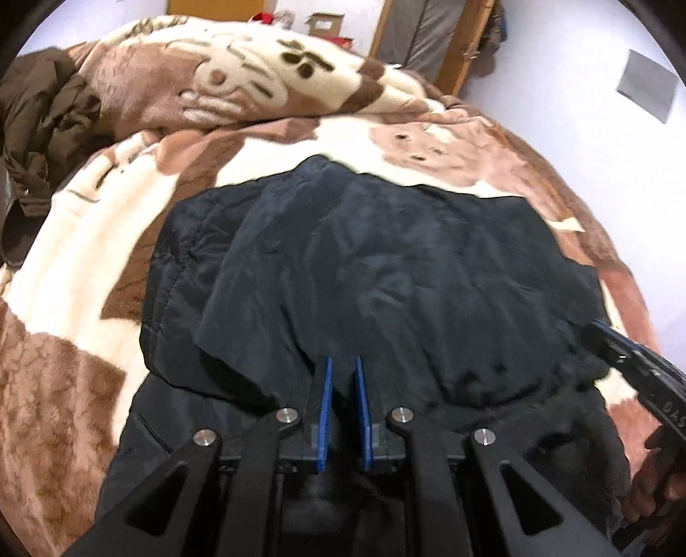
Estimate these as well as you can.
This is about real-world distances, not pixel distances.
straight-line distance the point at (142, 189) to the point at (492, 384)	16 inches
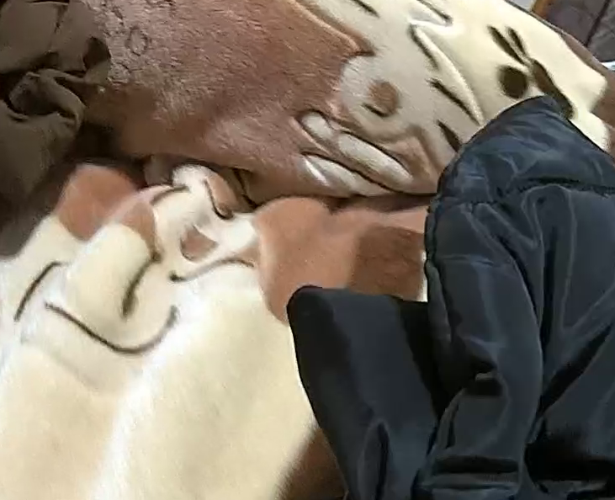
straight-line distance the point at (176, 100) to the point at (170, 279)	6 inches
